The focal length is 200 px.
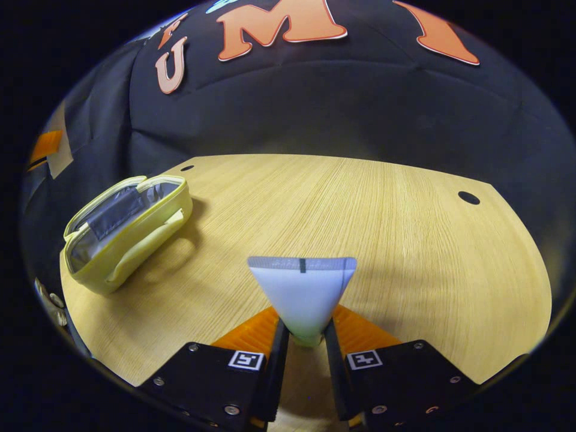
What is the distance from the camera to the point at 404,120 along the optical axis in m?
0.337

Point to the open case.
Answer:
(121, 231)

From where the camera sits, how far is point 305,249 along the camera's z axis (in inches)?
9.61

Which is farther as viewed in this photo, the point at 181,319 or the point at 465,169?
the point at 465,169

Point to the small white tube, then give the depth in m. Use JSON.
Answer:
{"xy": [302, 290], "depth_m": 0.079}

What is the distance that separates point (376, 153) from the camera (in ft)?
1.449

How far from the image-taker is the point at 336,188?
364mm

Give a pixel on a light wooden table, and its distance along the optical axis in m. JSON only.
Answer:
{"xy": [386, 240], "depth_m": 0.235}

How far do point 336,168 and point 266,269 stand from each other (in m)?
0.413

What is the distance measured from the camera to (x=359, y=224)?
0.270 metres

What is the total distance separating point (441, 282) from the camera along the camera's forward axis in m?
0.160

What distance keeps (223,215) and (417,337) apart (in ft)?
1.142

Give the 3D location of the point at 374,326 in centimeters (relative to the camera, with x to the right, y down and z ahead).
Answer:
(5.2, 7.7, 9.2)

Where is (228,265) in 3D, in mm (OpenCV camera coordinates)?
(-77, 72, 236)

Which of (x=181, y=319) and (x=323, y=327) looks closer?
(x=323, y=327)

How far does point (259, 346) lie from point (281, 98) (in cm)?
54.8

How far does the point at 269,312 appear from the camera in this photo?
0.123m

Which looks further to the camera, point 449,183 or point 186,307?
point 449,183

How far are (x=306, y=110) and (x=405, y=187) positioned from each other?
1.049 ft

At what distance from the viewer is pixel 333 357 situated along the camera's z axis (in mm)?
69
